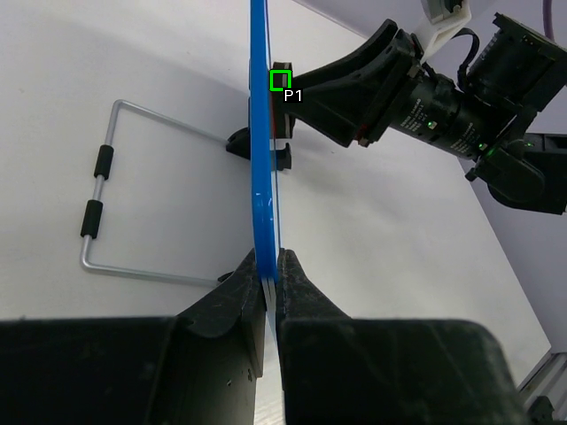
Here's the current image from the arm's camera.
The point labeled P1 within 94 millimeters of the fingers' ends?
no

